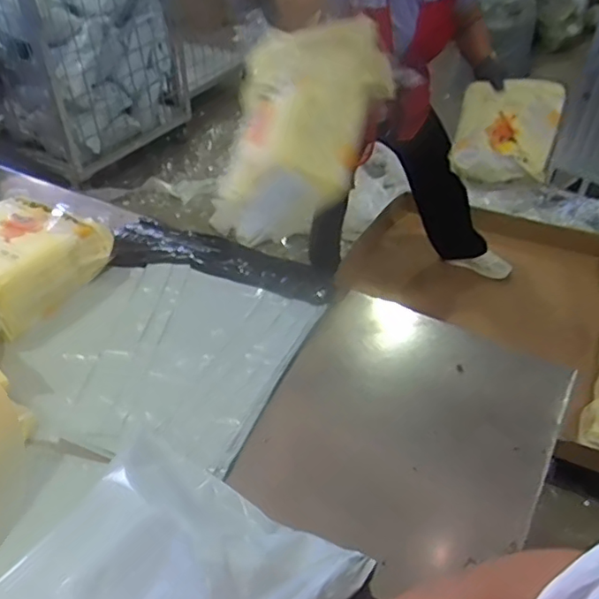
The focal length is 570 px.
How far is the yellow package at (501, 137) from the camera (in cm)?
156.2
